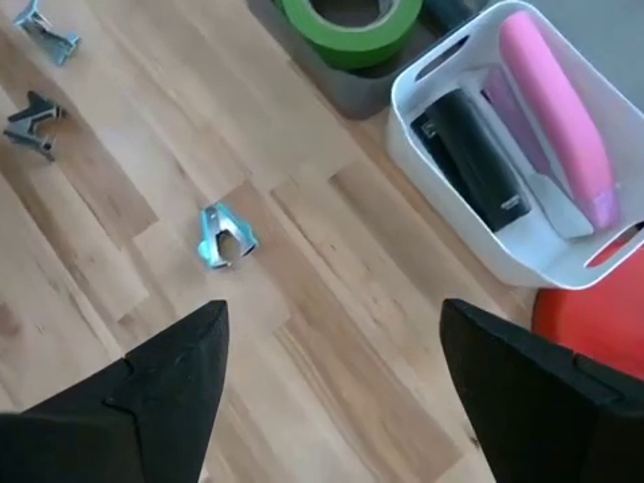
### is the camera less than 20 centimeters away from the surface at (572, 102)
No.

### is the camera less than 20 centimeters away from the surface at (318, 26)
No.

### is the camera less than 10 centimeters away from the surface at (389, 341)
No.

### is the camera less than 4.9 centimeters away from the surface at (582, 404)
No.

### is the camera less than 20 centimeters away from the surface at (381, 63)
No.

